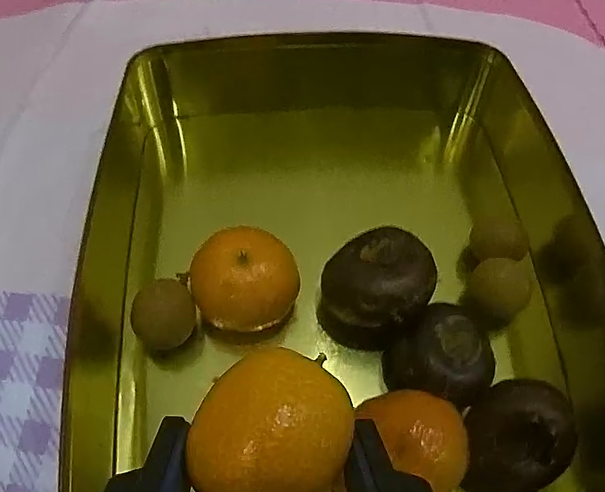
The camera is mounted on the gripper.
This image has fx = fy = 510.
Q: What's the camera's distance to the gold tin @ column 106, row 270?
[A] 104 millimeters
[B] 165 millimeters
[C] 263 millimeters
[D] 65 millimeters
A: B
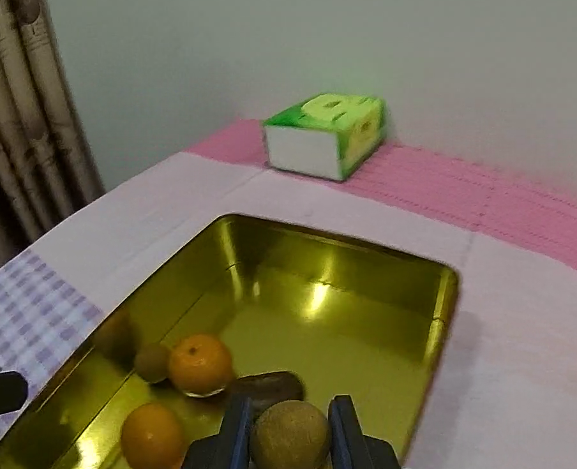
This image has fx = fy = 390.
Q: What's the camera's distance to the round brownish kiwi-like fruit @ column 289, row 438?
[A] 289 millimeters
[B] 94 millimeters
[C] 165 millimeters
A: B
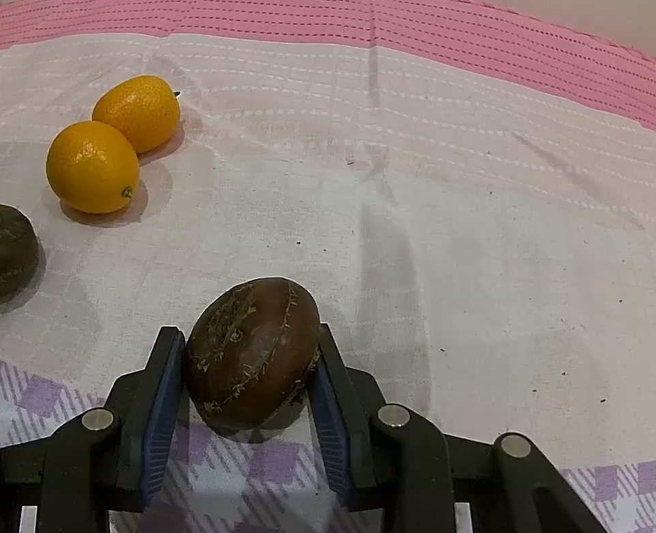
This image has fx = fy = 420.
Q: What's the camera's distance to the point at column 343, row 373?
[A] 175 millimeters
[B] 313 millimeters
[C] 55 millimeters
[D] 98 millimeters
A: D
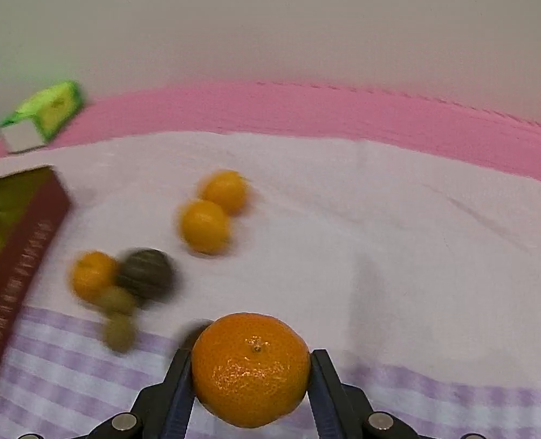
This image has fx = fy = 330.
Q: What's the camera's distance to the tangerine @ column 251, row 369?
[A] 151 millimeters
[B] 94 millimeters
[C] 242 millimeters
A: B
